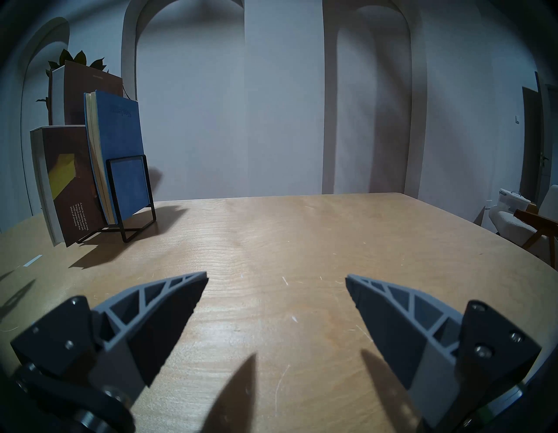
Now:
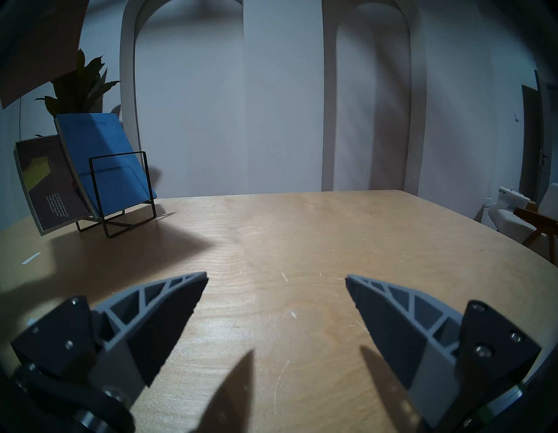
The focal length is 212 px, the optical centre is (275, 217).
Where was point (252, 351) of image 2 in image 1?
[254, 355]
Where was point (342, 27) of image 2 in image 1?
[343, 30]
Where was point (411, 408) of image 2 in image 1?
[411, 411]
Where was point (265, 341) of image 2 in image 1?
[266, 345]
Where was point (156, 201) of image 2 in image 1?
[157, 204]
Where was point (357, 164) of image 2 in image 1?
[358, 166]
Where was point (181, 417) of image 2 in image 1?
[183, 420]
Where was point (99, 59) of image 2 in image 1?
[100, 60]
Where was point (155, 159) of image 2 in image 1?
[157, 160]
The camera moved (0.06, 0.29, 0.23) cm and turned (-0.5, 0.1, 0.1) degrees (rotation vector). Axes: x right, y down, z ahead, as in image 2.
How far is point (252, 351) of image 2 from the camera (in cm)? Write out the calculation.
Match in image 1: (254, 355)
Lens distortion: too large to triangulate
Depth: about 15.1 cm
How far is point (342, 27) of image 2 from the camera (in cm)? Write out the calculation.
Match in image 1: (343, 30)
Lens distortion: too large to triangulate
Depth: about 131.0 cm
